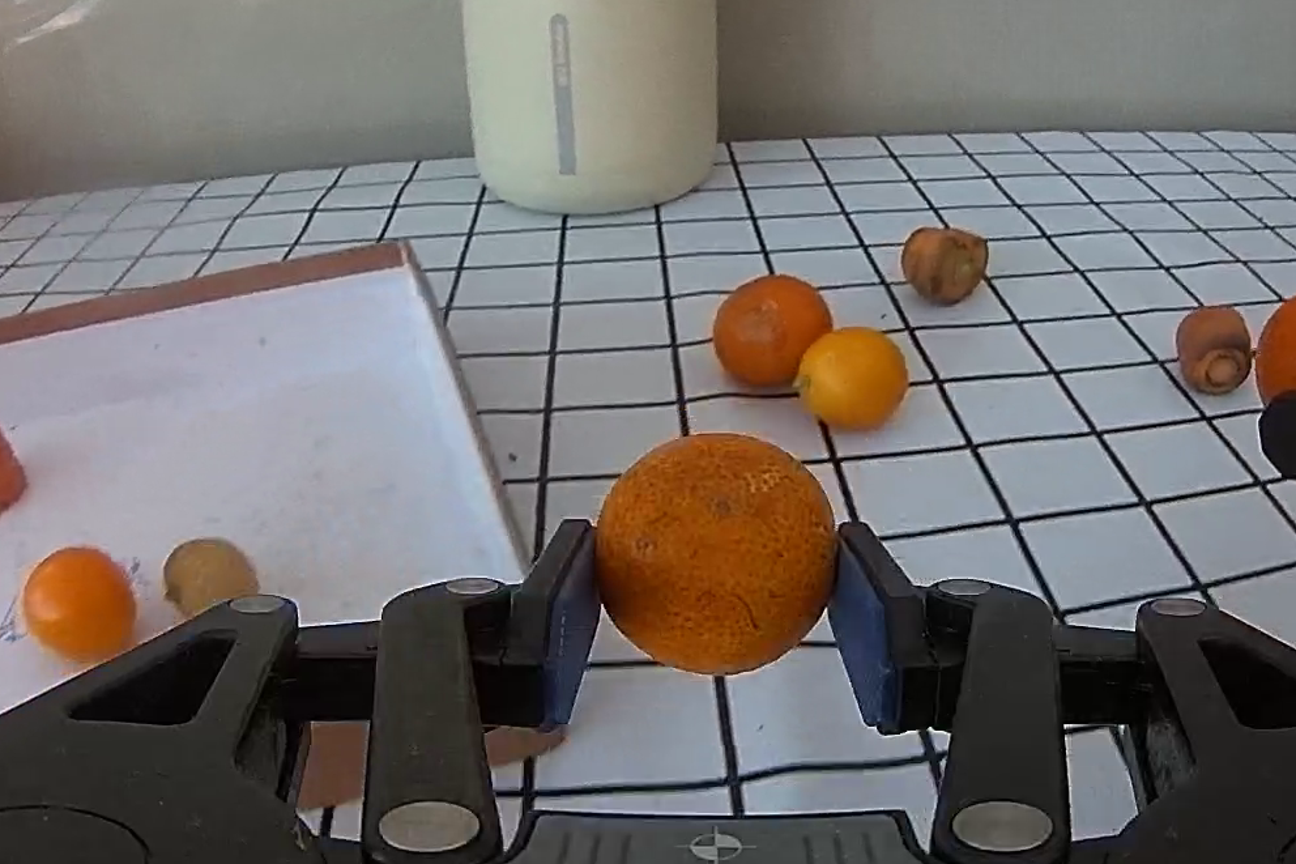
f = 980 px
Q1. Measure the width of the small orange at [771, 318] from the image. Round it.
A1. 3 cm

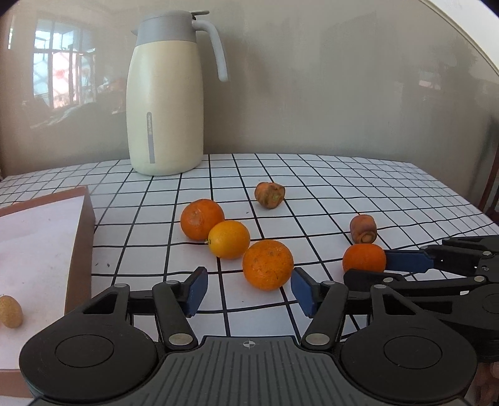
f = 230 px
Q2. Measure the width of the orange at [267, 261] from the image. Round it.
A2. 4 cm

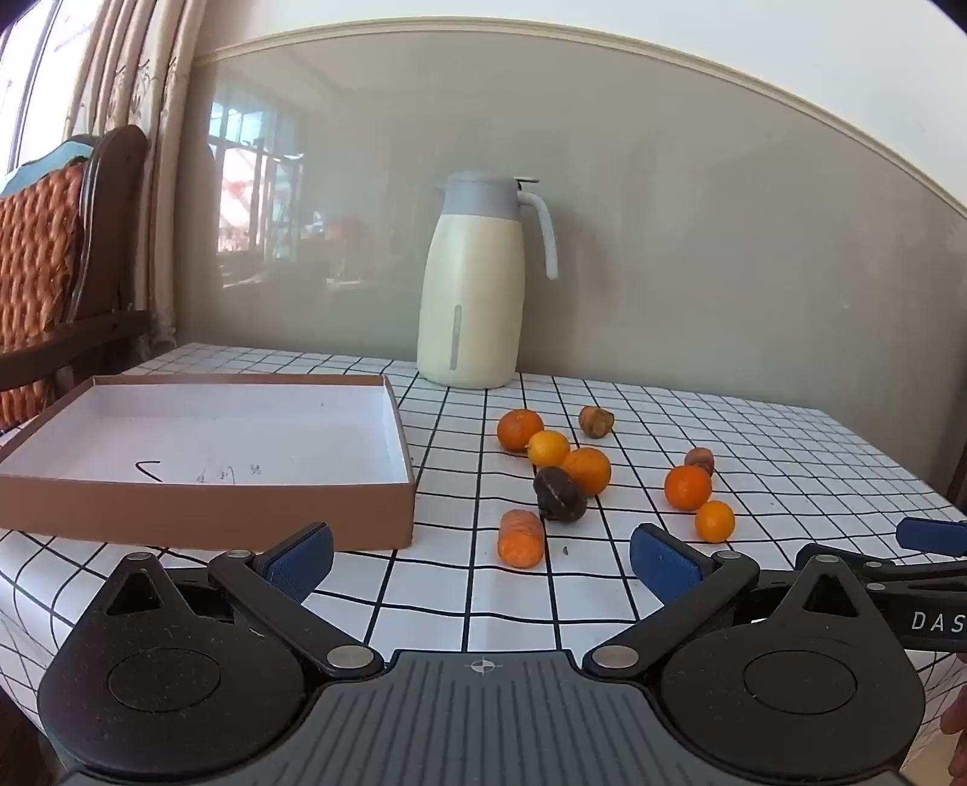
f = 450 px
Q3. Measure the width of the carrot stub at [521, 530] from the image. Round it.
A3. 3 cm

